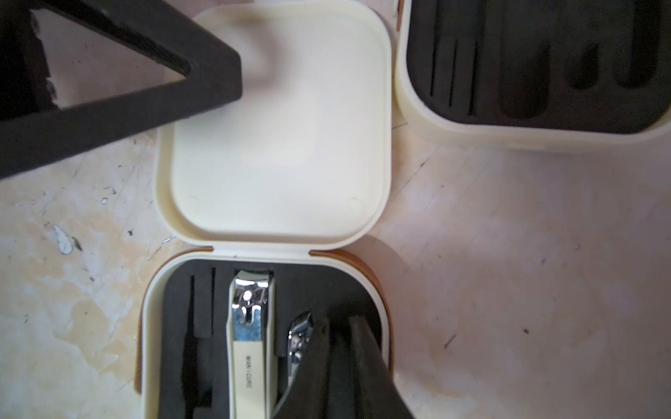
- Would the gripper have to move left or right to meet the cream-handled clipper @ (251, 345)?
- Going by the photo, left.
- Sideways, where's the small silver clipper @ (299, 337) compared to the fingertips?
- From here, 1.6 cm left.
